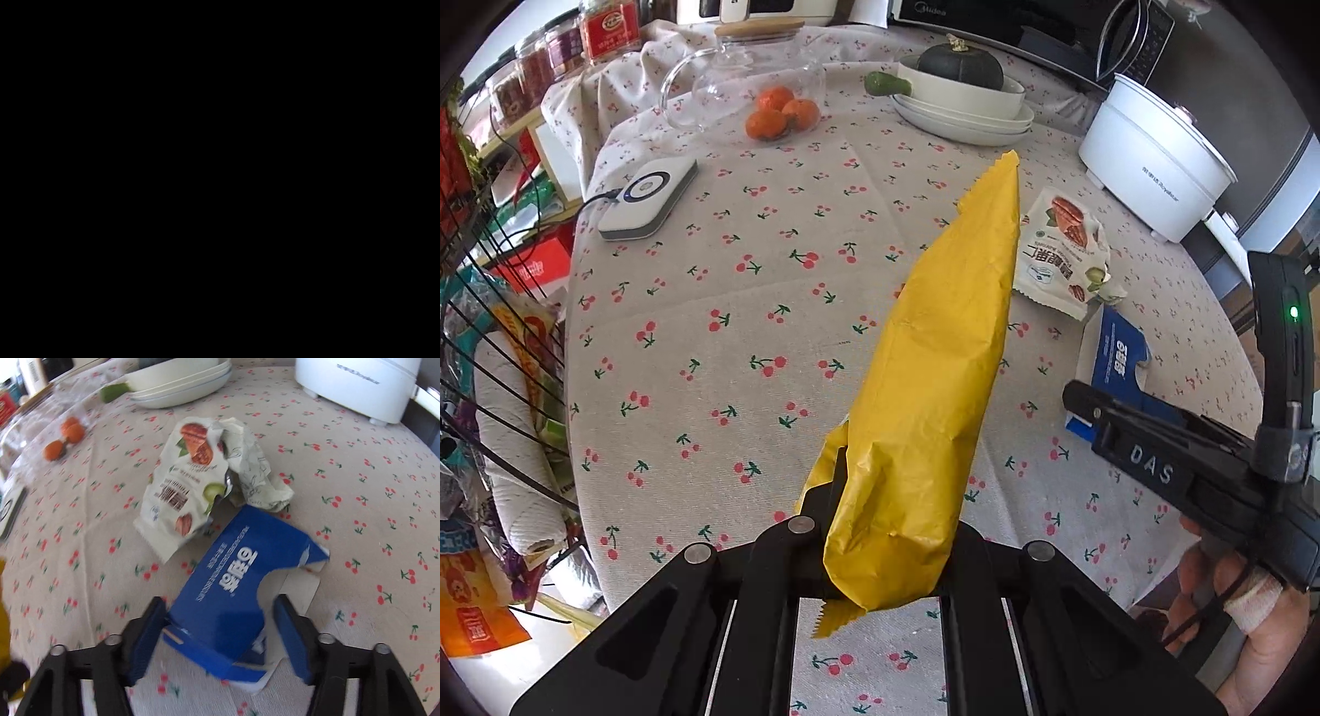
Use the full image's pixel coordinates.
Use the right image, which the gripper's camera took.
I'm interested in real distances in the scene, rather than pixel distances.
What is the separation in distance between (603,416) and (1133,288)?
41.3cm

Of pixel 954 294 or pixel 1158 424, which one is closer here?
pixel 954 294

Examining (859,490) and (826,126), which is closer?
(859,490)

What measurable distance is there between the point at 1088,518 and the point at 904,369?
167 mm

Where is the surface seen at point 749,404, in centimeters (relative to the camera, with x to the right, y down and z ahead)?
(-5.8, 1.6, 15.6)

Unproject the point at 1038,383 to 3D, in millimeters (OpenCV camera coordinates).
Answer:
(101, 7, 186)

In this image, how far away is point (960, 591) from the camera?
0.189ft

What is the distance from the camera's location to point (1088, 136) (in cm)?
32.3

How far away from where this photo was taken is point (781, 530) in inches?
3.04

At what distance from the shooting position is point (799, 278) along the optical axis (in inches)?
7.52

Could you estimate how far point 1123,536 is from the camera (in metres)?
0.149

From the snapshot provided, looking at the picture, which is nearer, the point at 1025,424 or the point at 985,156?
the point at 1025,424

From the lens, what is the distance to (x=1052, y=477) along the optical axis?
162 mm

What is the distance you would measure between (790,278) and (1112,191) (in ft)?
1.442

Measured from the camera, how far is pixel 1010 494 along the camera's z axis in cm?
15.5

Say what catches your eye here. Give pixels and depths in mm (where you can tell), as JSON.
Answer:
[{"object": "cherry-print tablecloth", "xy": [715, 330], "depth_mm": 169}, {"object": "carton", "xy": [1117, 363], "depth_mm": 166}, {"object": "wire rack", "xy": [496, 330]}, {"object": "glass jug", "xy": [749, 76]}, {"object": "white electric pot", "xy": [1156, 160]}, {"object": "long yellow wrapper", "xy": [933, 363], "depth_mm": 70}]

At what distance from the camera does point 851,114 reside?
0.296m
